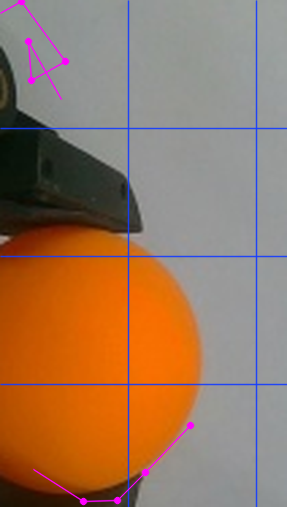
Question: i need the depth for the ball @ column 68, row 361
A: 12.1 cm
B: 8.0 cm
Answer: B

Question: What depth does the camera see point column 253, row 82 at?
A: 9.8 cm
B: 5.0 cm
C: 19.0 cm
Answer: C

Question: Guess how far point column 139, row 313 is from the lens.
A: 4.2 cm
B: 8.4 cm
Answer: B

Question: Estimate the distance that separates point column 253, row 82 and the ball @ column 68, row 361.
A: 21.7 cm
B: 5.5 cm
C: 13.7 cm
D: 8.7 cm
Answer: C

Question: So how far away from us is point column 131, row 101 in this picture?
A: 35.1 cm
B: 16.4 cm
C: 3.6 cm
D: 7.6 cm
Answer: B

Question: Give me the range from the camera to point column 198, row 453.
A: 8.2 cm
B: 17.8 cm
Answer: B

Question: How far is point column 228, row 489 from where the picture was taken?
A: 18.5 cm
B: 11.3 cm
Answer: A

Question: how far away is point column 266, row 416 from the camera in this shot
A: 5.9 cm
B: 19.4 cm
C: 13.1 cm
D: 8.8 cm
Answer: B

